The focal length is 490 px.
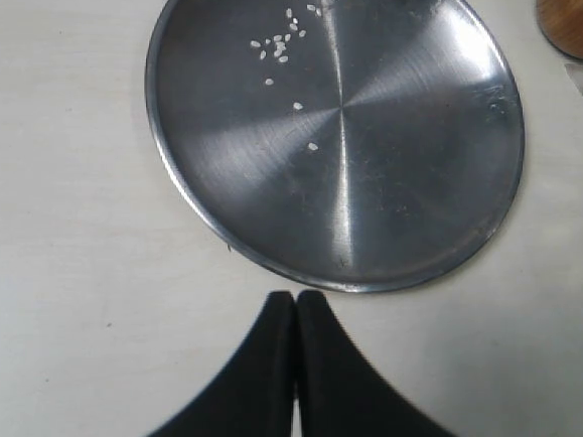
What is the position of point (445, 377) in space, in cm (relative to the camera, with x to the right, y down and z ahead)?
(7.3, 7.5, 24.1)

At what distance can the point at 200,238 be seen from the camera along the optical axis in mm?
229

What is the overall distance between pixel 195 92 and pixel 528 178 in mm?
190

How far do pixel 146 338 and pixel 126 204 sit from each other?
6.0cm

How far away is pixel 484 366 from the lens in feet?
0.810

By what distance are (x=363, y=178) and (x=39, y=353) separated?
16.5cm

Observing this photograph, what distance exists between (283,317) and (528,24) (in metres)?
0.297

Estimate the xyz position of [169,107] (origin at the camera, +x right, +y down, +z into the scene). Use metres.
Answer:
(-0.057, -0.052, 0.232)

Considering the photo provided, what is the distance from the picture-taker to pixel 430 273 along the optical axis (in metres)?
0.243

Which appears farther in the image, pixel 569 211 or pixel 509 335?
pixel 569 211

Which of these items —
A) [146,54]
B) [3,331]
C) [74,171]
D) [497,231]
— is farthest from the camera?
[497,231]

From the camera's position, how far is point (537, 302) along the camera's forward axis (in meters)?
0.263

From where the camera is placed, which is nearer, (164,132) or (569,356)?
(164,132)

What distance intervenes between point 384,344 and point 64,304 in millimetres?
143

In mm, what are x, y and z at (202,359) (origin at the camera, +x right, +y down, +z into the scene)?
(-38, 60, 216)

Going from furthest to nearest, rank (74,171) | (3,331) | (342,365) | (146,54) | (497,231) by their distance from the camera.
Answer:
(497,231) > (146,54) > (74,171) > (3,331) > (342,365)

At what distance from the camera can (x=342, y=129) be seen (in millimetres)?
259

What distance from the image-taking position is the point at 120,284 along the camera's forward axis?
0.708 feet

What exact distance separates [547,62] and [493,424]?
0.706 ft

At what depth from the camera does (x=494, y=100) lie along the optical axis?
0.916 ft

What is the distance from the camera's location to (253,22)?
0.260 metres

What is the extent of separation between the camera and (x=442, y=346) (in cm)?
24.4
